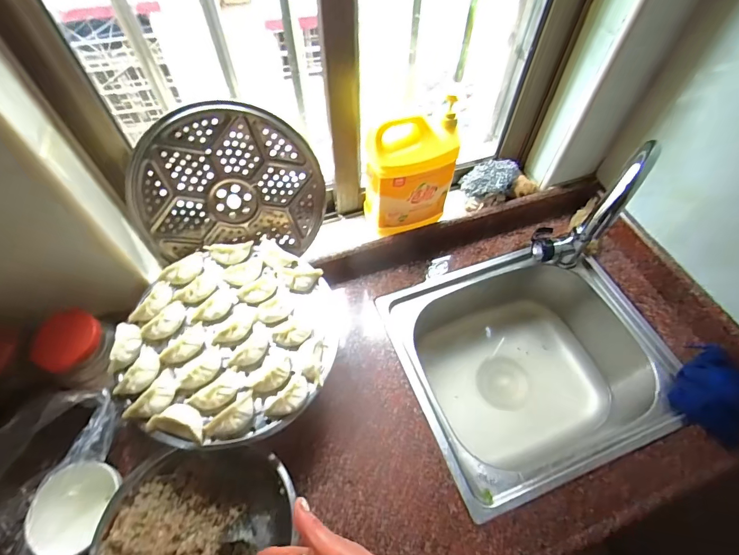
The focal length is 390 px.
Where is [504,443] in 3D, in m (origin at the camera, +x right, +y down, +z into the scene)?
(0.277, 0.341, 0.811)

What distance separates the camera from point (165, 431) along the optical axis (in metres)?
0.48

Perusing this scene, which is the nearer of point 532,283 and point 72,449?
point 72,449

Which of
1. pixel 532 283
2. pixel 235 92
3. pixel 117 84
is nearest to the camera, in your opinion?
pixel 117 84

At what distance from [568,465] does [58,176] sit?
2.558 feet

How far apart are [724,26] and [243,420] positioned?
860mm

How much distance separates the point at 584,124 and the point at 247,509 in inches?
31.99

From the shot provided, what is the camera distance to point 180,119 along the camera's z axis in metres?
0.56

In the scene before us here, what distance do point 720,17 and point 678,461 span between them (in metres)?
0.65

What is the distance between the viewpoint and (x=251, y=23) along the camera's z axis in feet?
1.94

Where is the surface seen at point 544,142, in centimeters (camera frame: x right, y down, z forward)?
(34.8, -26.7, 78.3)

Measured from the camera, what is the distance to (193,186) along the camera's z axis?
0.61 meters

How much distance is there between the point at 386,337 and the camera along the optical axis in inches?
27.37

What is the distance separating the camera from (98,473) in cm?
55.3

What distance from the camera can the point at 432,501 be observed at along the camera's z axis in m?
0.56

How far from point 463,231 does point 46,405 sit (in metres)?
0.73

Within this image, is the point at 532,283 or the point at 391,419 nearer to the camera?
the point at 391,419

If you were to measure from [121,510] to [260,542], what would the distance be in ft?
0.60

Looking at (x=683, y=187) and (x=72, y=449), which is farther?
(x=683, y=187)

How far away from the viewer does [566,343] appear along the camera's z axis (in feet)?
2.71

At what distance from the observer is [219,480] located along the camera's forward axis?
56.5 cm

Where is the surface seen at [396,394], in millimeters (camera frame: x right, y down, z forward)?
(44, 191, 645)

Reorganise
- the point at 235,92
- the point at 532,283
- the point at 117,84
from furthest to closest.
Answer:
the point at 532,283 → the point at 235,92 → the point at 117,84
